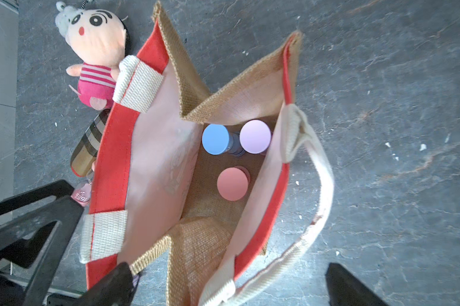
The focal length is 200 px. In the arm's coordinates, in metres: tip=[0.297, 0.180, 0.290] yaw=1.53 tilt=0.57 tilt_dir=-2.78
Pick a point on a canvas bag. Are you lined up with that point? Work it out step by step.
Canvas bag: pixel (193, 222)
Spot straight below the gripper: (271, 196)
Offset right in the picture: about -0.074 m
Offset up in the picture: about -0.009 m
Picture right, in the arm's axes = (cos(yaw), sin(yaw)) = (cos(1.53), sin(1.53)) = (0.041, 0.999)
Picture up, in the arm's axes = (-sin(yaw), cos(yaw)) = (-0.999, 0.041)
Move = offset right * picture right + offset up * picture up = -0.074 * (0.041, 0.999) + (-0.009) * (-0.999, 0.041) = (0.006, -0.074) m
Goal = tip + move = (0.297, 0.180) + (0.006, -0.074) = (0.303, 0.106) m
Distance to move = sqrt(0.006^2 + (-0.074)^2) = 0.074 m
Lined up (within 0.02 m)? 0.074 >= 0.02, so no
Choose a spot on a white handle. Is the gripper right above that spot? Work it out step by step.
White handle: pixel (231, 296)
Spot straight below the gripper: (271, 196)
Offset right in the picture: about -0.015 m
Offset up in the picture: about -0.043 m
Picture right, in the arm's axes = (cos(yaw), sin(yaw)) = (cos(1.53), sin(1.53)) = (0.041, 0.999)
Picture up, in the arm's axes = (-sin(yaw), cos(yaw)) = (-0.999, 0.041)
Move = offset right * picture right + offset up * picture up = -0.015 * (0.041, 0.999) + (-0.043) * (-0.999, 0.041) = (0.042, -0.017) m
Goal = tip + move = (0.297, 0.180) + (0.042, -0.017) = (0.339, 0.163) m
Distance to move = sqrt(0.042^2 + (-0.017)^2) = 0.045 m
Lined up (within 0.02 m)? 0.045 >= 0.02, so no
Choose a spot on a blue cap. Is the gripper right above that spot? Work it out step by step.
Blue cap: pixel (215, 134)
Spot straight below the gripper: (271, 196)
Offset right in the picture: about -0.070 m
Offset up in the picture: about 0.091 m
Picture right, in the arm's axes = (cos(yaw), sin(yaw)) = (cos(1.53), sin(1.53)) = (0.041, 0.999)
Picture up, in the arm's axes = (-sin(yaw), cos(yaw)) = (-0.999, 0.041)
Move = offset right * picture right + offset up * picture up = -0.070 * (0.041, 0.999) + 0.091 * (-0.999, 0.041) = (-0.094, -0.066) m
Goal = tip + move = (0.297, 0.180) + (-0.094, -0.066) = (0.203, 0.114) m
Distance to move = sqrt((-0.094)^2 + (-0.066)^2) = 0.115 m
Lined up (within 0.02 m)? 0.115 >= 0.02, so no
